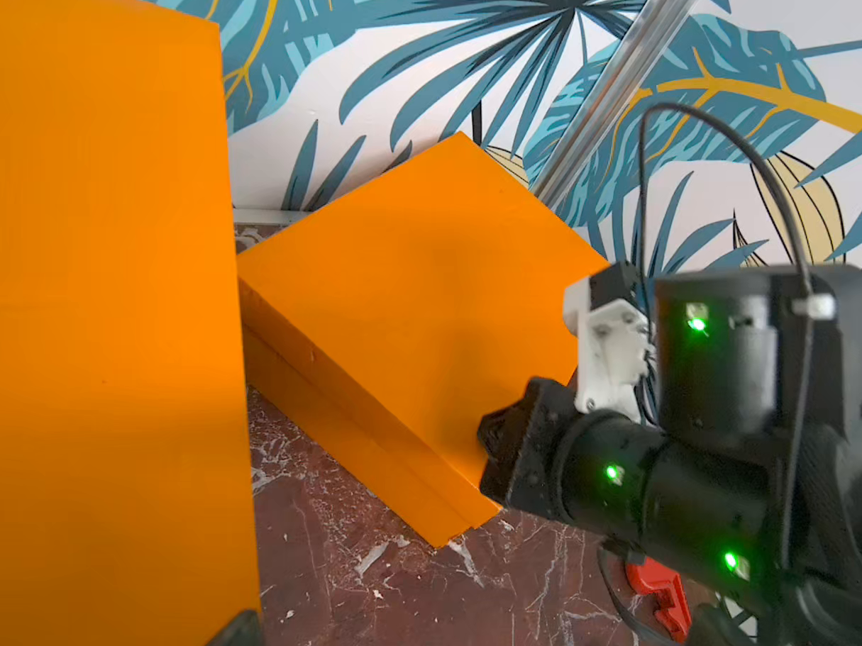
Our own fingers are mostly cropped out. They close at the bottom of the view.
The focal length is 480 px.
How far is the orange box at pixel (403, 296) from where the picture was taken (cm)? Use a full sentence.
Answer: The orange box at pixel (403, 296) lies at roughly 38.5 centimeters from the camera.
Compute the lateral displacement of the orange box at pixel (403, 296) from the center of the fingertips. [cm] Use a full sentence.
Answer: Lining my fingers up with the orange box at pixel (403, 296) takes a sideways move of 5.8 centimeters to the left.
